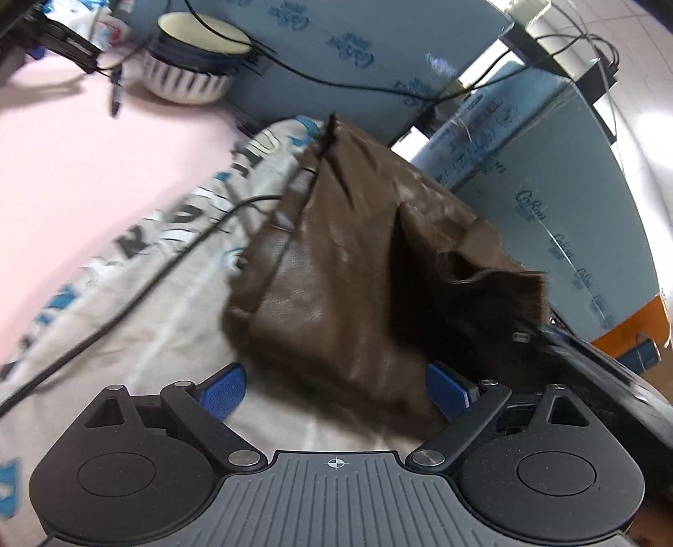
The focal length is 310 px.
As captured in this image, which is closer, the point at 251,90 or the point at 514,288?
the point at 514,288

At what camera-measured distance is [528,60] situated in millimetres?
240

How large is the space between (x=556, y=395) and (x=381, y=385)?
0.284 feet

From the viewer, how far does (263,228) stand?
0.528ft

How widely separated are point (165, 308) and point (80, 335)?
0.148 ft

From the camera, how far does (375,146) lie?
0.756ft

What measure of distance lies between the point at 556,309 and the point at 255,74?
541 millimetres

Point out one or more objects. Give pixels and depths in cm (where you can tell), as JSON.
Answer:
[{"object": "striped bowl", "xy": [189, 63], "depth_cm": 20.7}, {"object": "white printed cloth", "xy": [139, 269], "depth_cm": 13.1}, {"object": "black cable", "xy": [132, 307]}, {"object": "brown leather garment", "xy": [337, 269], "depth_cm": 16.0}]

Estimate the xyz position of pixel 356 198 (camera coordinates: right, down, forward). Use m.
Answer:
(0.012, -0.059, 0.197)

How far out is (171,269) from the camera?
0.468ft

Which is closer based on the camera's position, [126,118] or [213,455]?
[213,455]

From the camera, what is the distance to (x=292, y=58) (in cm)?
26.6

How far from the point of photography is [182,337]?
133 millimetres

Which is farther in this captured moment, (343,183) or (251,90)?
(251,90)

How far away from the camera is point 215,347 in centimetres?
14.4

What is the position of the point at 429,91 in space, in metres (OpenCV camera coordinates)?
(0.089, -0.193, 0.251)

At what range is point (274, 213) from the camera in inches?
6.61

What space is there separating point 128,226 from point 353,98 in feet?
0.801
